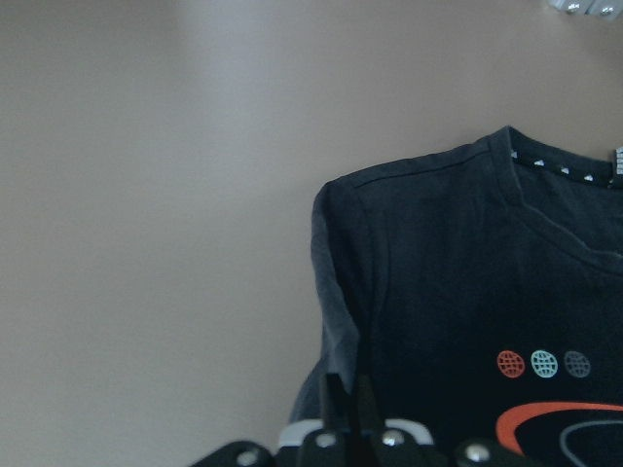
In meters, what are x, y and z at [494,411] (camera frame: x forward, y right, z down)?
(0.278, 0.110, 0.110)

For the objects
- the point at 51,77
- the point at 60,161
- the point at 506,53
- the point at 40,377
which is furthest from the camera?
the point at 506,53

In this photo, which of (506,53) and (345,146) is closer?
(345,146)

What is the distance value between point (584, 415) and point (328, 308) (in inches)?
7.27

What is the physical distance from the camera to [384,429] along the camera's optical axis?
116 millimetres

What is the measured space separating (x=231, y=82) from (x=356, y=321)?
223mm

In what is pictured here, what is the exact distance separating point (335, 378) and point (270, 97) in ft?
0.902

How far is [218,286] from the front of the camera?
1.007 feet

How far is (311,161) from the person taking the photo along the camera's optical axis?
35.0 cm

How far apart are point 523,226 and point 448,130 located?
0.099m

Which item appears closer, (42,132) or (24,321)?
(24,321)

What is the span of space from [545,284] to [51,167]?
1.209ft

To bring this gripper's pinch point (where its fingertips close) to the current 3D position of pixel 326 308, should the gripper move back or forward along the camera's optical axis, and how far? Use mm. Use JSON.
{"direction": "forward", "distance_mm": 77}

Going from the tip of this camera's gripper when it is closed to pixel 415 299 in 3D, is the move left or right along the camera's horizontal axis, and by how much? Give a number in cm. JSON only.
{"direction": "right", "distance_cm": 5.4}

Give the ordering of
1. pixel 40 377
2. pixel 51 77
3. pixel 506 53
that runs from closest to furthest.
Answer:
pixel 40 377 → pixel 51 77 → pixel 506 53

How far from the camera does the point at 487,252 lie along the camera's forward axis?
1.055 feet

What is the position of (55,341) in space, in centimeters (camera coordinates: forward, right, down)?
(28.7, -16.6, 7.0)

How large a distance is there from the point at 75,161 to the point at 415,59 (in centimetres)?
29.1

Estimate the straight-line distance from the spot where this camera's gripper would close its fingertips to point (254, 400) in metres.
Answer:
0.138

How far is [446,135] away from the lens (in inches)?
14.56

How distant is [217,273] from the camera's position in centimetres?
31.0

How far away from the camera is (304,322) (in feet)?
0.988

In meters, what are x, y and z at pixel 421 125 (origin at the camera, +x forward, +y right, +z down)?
(0.371, 0.087, -0.088)

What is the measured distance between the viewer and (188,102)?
36.4 cm

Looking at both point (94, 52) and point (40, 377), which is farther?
point (94, 52)

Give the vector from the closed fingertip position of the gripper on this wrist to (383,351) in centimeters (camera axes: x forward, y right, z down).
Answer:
(12.6, 3.1, 1.7)

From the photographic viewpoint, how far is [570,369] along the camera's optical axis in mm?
293
